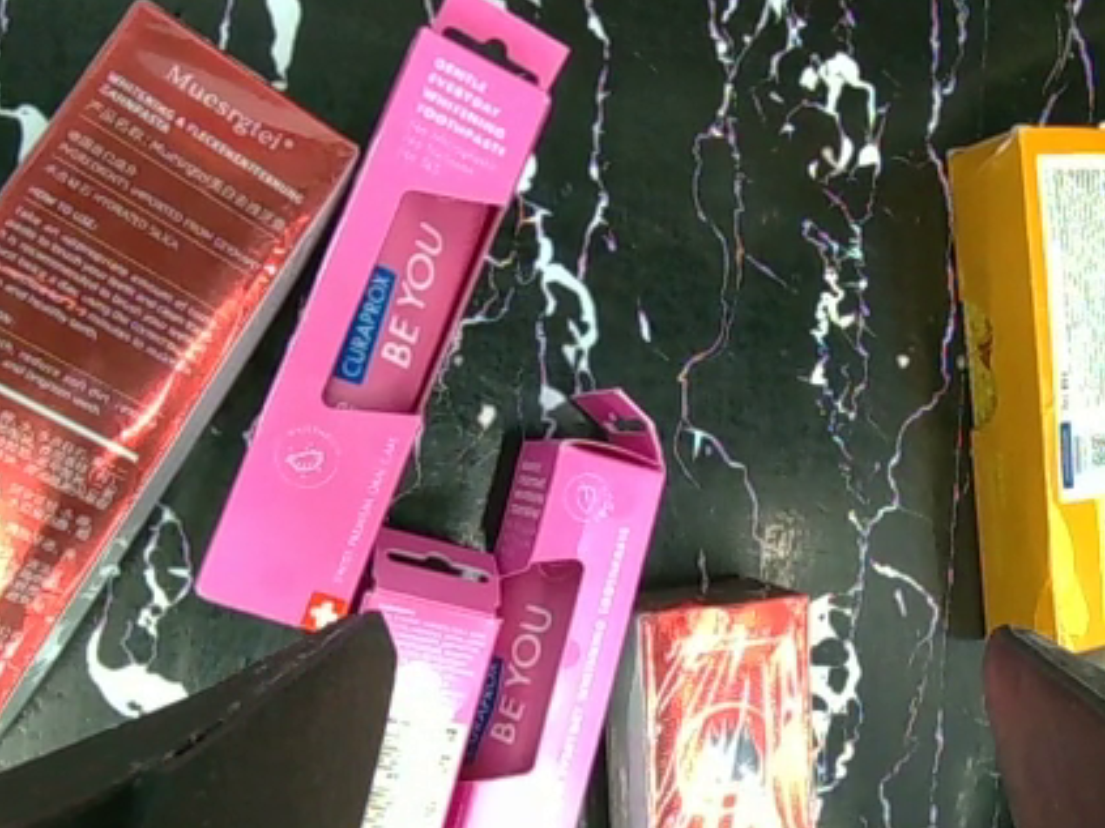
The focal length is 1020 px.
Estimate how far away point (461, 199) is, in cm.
27.4
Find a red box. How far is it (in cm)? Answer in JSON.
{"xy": [711, 719], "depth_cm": 30.4}
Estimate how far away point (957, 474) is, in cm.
38.8
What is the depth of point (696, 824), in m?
0.30
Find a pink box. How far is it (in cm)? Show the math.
Pixel: (578, 523)
Endpoints: (488, 687), (602, 715)
Apparent size = sqrt((602 - 488)^2 + (715 - 687)^2) = 117 px
True size ≈ 3.4 cm
Distance from the camera = focal length * true size / apparent size = 1020 * 3.4 / 117 = 29.6 cm
